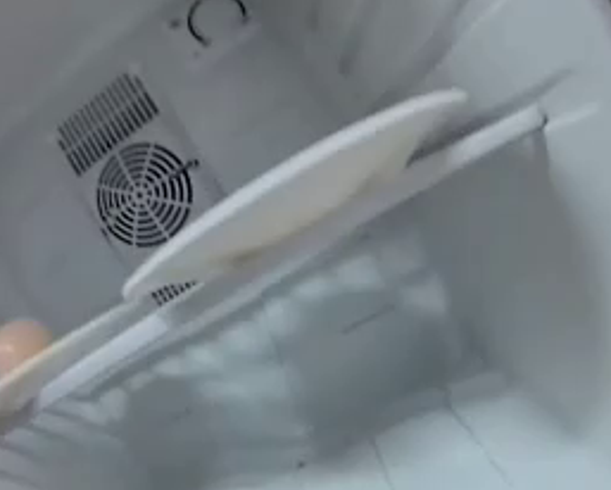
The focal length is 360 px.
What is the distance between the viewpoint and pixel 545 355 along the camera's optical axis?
171 mm

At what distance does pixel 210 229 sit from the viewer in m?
0.083

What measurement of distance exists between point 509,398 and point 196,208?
0.866ft

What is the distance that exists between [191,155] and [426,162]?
0.672 ft

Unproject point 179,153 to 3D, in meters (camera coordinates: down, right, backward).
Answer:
(-0.073, -0.094, -0.268)

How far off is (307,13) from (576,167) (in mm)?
202

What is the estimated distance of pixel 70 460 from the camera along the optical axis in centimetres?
22.7

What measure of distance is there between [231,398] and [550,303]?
0.248m

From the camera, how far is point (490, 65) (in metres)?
0.122

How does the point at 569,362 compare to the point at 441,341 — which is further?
the point at 441,341

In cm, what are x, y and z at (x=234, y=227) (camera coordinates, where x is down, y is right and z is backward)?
(-0.5, -1.7, -8.7)

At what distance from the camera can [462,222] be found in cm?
20.5

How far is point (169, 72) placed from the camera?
0.880 feet

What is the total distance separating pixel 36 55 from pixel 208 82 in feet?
0.444

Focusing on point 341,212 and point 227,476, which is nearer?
point 341,212

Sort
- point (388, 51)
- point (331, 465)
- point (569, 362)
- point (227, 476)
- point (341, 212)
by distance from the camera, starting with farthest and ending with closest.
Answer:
1. point (227, 476)
2. point (331, 465)
3. point (388, 51)
4. point (569, 362)
5. point (341, 212)

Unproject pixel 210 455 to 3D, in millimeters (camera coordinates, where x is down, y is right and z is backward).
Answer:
(192, -86, -283)

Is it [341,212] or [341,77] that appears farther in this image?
[341,77]

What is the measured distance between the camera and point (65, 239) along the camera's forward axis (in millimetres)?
271

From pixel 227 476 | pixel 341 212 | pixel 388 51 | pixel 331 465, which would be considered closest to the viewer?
pixel 341 212

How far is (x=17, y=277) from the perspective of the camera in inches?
10.63

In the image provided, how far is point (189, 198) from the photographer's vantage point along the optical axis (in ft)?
0.882
